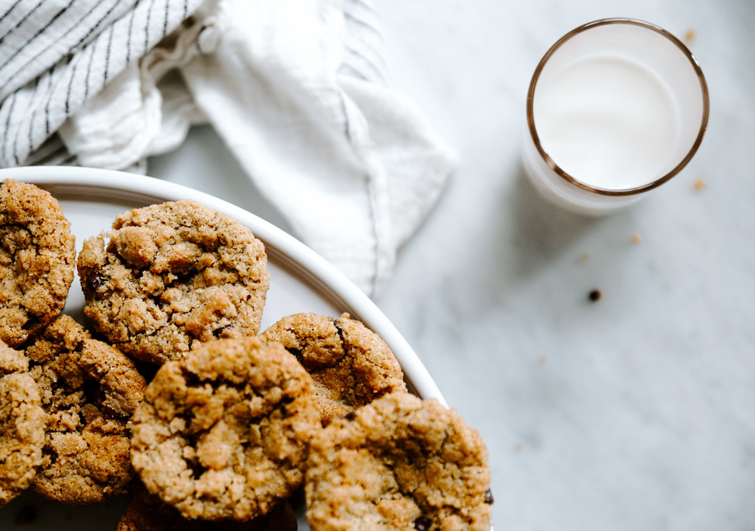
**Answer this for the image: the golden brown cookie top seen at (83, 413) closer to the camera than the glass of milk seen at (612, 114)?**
yes

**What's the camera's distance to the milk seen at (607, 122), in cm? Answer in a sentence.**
The distance between the lens and the milk seen at (607, 122) is 38.8cm.

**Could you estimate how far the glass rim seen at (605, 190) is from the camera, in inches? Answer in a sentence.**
Looking through the camera, the glass rim seen at (605, 190) is about 14.1in away.

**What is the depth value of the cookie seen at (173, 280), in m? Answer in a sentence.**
The cookie seen at (173, 280) has a depth from the camera of 0.322m.

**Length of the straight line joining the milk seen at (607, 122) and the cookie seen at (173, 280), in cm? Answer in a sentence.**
The estimated distance from the cookie seen at (173, 280) to the milk seen at (607, 122) is 20.3cm.

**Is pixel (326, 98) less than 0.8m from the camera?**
yes

